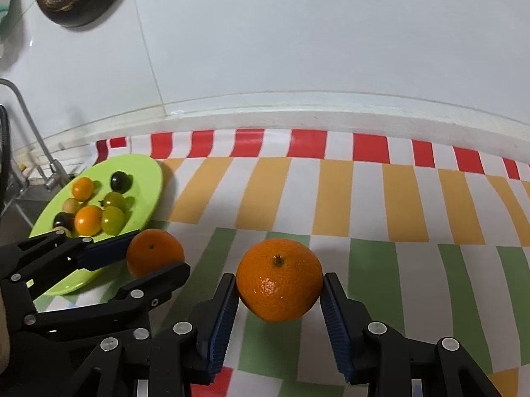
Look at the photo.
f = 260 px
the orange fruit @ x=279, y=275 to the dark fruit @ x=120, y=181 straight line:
26 centimeters
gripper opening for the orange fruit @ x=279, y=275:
4 centimeters
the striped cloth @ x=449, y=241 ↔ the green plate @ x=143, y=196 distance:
30 centimeters
